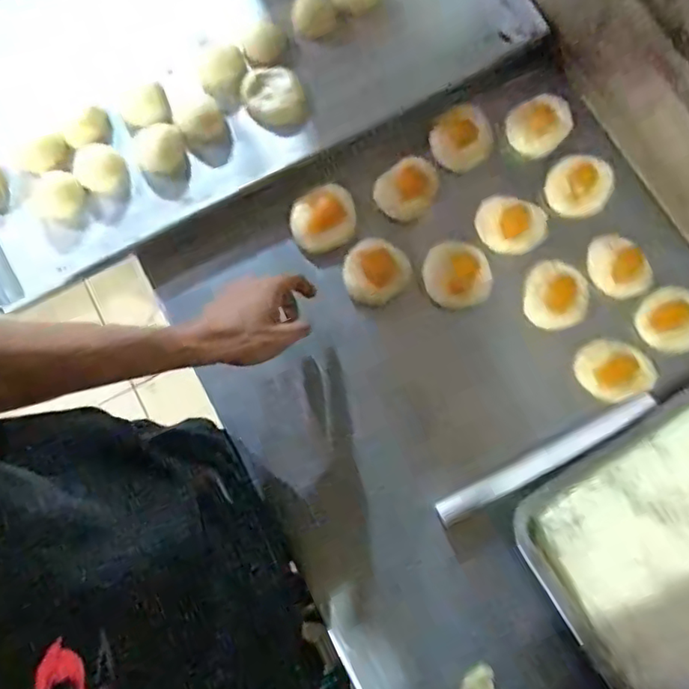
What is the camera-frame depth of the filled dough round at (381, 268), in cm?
64.1
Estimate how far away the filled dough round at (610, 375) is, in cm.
62.2
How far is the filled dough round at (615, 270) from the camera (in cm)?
65.4
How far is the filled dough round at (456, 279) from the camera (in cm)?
63.6
